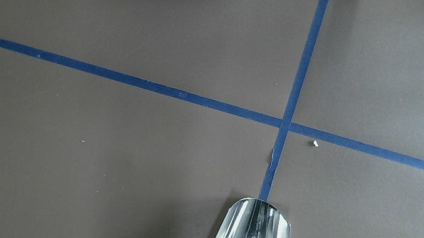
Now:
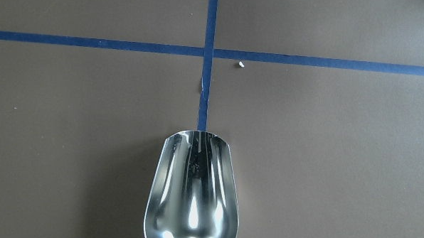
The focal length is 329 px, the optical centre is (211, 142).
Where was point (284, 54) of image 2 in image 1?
[360, 141]
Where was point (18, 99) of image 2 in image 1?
[87, 133]
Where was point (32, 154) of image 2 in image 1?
[91, 190]
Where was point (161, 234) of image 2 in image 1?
out of view
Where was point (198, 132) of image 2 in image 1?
[261, 202]
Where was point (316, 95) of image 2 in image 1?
[382, 188]
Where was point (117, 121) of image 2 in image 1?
[181, 174]
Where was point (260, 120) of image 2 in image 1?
[322, 201]
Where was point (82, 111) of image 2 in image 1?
[148, 158]
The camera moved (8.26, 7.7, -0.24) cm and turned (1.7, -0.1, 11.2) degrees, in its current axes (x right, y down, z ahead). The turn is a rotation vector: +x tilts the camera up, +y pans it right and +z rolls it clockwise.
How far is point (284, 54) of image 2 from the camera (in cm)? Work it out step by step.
Same point in image 1: (360, 141)
Lens distortion: small
Without the rotation = (360, 141) rotated by (-1.7, 0.1, -11.2) degrees = (358, 122)
Parallax in x = 358 - 284 = 74 px
Pixels from centre = 358 - 211 = 147 px
Depth = (focal length * move right - pixels from centre * move ahead) / parallax = (329 * 8.26 - 147 * (-0.24)) / 74 = (2717.54 - (-35.28)) / 74 = 2752.82 / 74 = 37.2 cm
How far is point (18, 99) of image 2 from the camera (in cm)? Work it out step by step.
Same point in image 1: (87, 133)
Lens distortion: small
Without the rotation = (87, 133) rotated by (-1.7, 0.1, -11.2) degrees = (89, 167)
Parallax in x = 89 - 18 = 71 px
Pixels from centre = 89 - 211 = -122 px
Depth = (focal length * move right - pixels from centre * move ahead) / parallax = (329 * 8.26 - (-122) * (-0.24)) / 71 = (2717.54 - 29.28) / 71 = 2688.26 / 71 = 37.9 cm
